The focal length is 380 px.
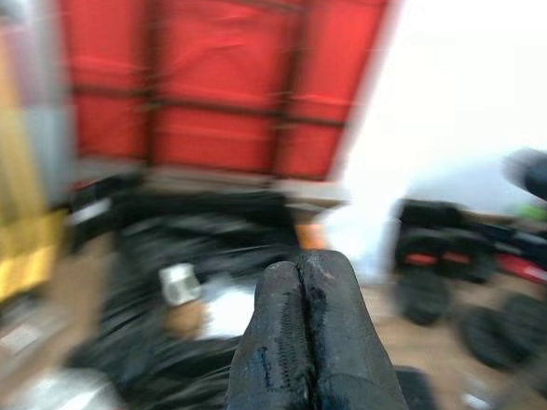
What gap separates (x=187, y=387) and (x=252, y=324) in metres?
0.78

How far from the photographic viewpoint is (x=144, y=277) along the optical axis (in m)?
0.85

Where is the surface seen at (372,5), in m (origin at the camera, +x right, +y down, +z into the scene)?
(0.255, -0.513, 0.963)

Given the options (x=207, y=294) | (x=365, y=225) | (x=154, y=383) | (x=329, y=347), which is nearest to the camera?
(x=329, y=347)

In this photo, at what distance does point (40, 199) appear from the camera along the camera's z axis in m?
0.97

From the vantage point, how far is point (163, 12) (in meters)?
0.91

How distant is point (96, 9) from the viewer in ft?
3.00

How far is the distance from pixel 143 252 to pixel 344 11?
78.2cm

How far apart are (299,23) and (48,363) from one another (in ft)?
3.28

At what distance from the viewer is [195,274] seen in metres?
0.92

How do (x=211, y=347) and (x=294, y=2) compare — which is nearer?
(x=211, y=347)

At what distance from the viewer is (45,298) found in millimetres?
968

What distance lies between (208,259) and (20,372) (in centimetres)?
46.3

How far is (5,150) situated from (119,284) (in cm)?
40.9

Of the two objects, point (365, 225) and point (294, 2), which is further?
point (365, 225)

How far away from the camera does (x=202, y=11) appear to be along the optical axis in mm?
929

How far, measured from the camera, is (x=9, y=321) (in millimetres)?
884

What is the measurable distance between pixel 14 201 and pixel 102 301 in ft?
1.42

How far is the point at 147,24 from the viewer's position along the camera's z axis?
922 mm

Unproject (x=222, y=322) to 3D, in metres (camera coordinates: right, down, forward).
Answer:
(-0.115, 0.271, 0.867)

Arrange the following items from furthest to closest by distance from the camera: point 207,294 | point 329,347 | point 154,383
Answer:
point 207,294
point 154,383
point 329,347

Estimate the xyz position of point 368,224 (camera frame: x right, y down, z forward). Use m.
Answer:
(0.305, 0.061, 1.193)
